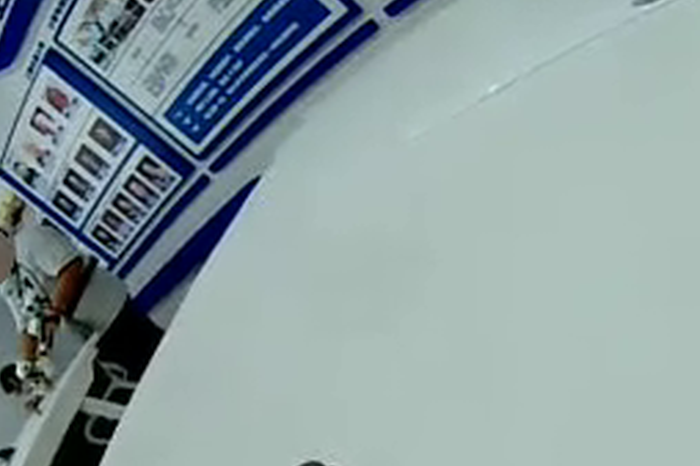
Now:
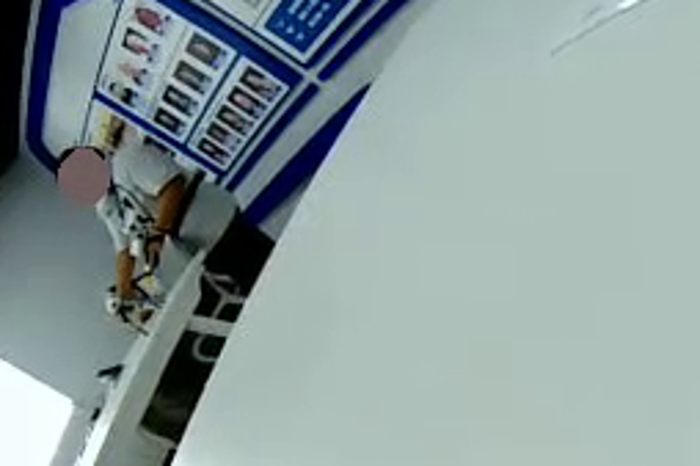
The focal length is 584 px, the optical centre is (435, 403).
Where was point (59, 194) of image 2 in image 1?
out of view
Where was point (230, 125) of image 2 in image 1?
[124, 213]
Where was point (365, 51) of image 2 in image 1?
[254, 145]
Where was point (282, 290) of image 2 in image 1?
[182, 348]
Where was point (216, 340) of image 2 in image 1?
[107, 422]
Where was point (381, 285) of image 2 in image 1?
[266, 327]
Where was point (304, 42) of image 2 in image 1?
[199, 134]
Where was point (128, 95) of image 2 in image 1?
[30, 175]
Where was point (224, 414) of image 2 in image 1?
[133, 449]
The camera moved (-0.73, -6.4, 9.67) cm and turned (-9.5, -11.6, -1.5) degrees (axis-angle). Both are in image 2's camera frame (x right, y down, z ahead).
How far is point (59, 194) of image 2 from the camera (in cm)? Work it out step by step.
Match in image 1: out of view, so can't triangulate
Depth by eye ≈ 355.4 cm
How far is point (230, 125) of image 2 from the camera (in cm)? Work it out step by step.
Match in image 1: (124, 213)
Lens distortion: too large to triangulate
Depth by eye ≈ 281.3 cm
